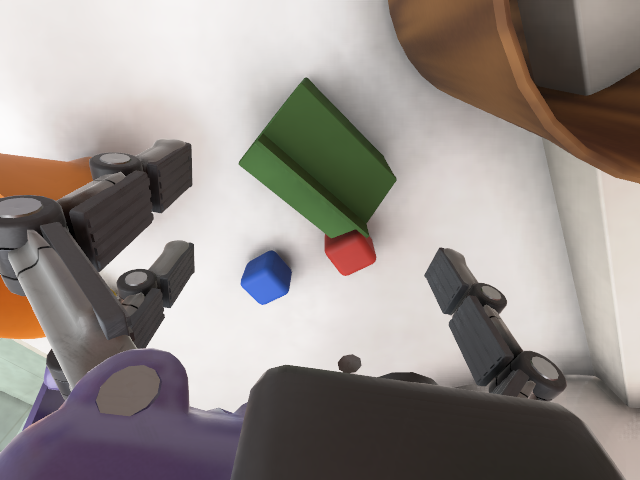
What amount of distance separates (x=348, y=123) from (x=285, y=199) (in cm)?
6.3

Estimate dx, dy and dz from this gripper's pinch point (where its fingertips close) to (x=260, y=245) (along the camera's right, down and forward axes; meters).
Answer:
(-0.053, 0.006, 0.110)

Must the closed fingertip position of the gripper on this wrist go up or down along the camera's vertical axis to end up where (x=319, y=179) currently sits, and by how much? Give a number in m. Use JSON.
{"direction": "up", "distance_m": 0.033}

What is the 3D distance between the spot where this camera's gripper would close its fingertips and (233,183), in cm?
11.3

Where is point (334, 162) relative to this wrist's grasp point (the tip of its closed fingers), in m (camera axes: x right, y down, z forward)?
(0.009, -0.043, 0.009)

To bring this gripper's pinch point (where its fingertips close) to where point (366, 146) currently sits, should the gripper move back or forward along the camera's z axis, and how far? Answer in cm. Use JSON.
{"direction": "forward", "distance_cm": 2.4}

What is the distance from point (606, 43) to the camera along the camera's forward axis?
0.14 m

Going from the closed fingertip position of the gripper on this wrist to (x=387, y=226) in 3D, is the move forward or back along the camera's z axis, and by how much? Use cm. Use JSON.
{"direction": "forward", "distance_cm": 9.8}

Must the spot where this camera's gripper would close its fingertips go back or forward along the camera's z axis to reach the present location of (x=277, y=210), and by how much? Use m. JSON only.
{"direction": "forward", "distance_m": 0.091}

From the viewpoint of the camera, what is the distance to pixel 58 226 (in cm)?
6.6

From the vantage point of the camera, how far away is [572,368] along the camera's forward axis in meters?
0.36

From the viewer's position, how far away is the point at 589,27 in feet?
0.44

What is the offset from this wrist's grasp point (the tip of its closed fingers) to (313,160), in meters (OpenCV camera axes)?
(-0.002, -0.043, 0.005)

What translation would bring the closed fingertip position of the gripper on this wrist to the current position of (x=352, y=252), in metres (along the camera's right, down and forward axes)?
(0.027, 0.010, 0.072)

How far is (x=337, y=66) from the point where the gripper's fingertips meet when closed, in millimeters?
118

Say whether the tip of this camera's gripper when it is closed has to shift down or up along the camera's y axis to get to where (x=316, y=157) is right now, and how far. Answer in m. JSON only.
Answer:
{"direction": "up", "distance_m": 0.045}

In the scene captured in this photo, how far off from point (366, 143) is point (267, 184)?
69 millimetres

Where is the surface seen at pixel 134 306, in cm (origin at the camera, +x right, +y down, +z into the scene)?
(-7.4, 2.6, 11.5)

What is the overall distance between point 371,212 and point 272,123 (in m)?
0.07

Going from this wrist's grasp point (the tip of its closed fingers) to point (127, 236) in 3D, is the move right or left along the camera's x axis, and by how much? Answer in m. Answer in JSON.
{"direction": "left", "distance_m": 0.060}
